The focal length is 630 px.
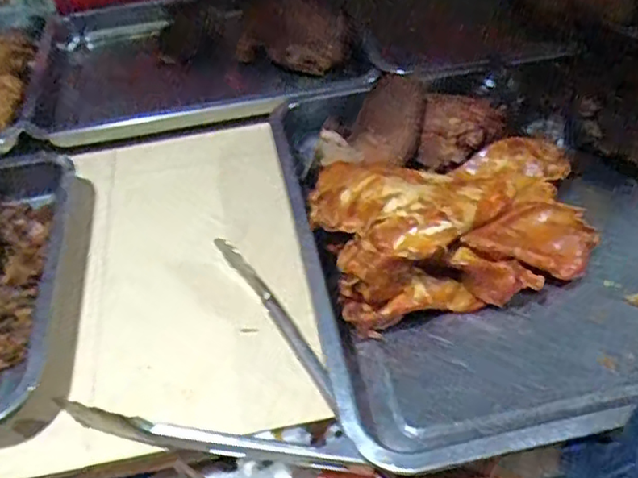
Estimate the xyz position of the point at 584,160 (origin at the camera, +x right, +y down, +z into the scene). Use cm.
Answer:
(23.4, -7.0, 55.7)

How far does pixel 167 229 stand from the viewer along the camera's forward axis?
576 millimetres

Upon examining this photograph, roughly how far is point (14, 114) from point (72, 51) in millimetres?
167

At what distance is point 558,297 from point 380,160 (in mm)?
184

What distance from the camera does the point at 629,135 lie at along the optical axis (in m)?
0.560

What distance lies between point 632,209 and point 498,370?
209 millimetres

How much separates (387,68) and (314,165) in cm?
20.1

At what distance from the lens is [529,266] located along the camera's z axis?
18.54 inches

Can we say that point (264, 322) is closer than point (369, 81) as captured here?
Yes

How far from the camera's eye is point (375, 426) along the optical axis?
419 mm

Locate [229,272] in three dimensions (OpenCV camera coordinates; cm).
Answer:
(-7.6, 2.9, 53.4)

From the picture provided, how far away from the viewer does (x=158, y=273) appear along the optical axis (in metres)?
0.545

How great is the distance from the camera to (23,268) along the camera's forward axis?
518mm

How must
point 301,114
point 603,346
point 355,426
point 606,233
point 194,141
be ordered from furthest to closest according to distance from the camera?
point 194,141
point 301,114
point 606,233
point 603,346
point 355,426

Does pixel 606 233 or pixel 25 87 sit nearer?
pixel 606 233

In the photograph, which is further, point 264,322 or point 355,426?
point 264,322

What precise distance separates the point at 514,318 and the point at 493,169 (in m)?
0.130

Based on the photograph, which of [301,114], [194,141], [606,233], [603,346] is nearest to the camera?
[603,346]

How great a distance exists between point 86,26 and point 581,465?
744 mm

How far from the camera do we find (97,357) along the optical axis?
0.492m

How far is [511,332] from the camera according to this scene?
1.522 feet

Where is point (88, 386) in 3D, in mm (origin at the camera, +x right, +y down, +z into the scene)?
(-173, 111, 475)

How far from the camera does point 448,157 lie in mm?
548
